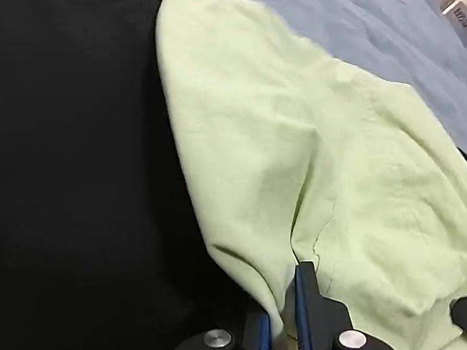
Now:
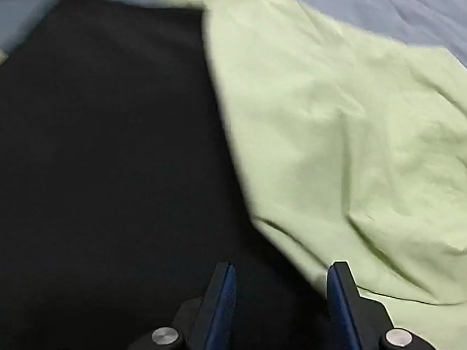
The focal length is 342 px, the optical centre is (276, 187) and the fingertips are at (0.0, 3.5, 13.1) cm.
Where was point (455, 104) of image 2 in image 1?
[419, 143]
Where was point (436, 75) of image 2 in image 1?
[401, 111]
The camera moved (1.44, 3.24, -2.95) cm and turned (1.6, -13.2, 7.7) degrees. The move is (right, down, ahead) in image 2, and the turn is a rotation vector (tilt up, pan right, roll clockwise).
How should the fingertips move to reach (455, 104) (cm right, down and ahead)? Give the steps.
Match in image 1: (419, 143)
Lens distortion: too large to triangulate
Estimated depth ≈ 23.5 cm
Right of the camera ≈ 13.9 cm
Down from the camera ≈ -6.4 cm
From the fingertips = (right, down, depth) - fingertips = (13.9, -6.4, 23.5) - (0.0, 3.5, 13.1) = (13.9, -9.9, 10.4) cm
Between the fingers? no
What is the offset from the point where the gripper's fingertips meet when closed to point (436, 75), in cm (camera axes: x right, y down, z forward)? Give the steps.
Match in image 1: (401, 111)
Lens distortion: too large to triangulate
Estimated depth ≈ 25.0 cm
Right of the camera ≈ 13.3 cm
Down from the camera ≈ -9.3 cm
From the fingertips = (right, down, depth) - fingertips = (13.3, -9.3, 25.0) - (0.0, 3.5, 13.1) = (13.3, -12.8, 11.9) cm
Between the fingers? no
